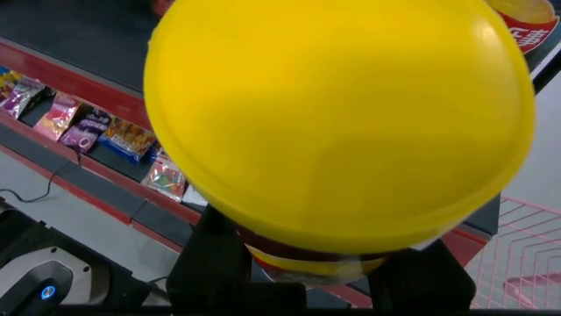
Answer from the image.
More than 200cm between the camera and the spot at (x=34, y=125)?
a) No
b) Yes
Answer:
a
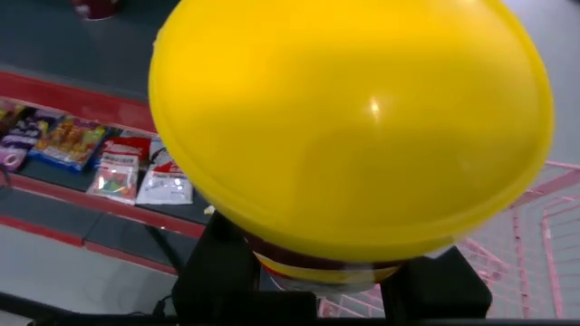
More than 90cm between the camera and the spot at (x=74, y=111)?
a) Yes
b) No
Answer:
b
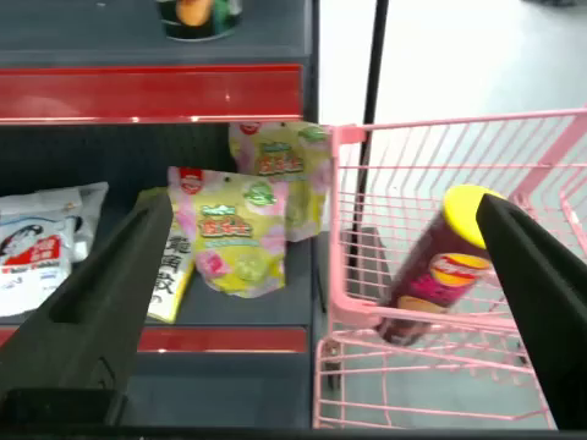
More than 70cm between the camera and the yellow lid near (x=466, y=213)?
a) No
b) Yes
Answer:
a
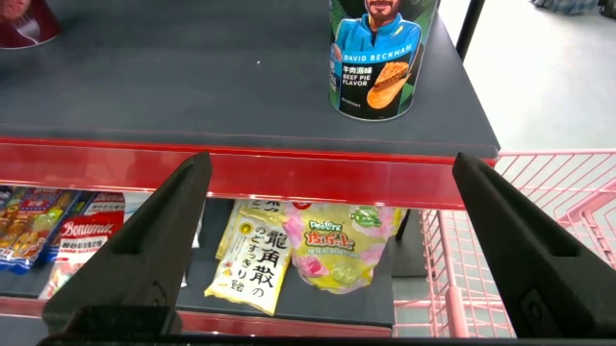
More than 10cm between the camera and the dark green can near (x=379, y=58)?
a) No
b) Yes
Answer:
b
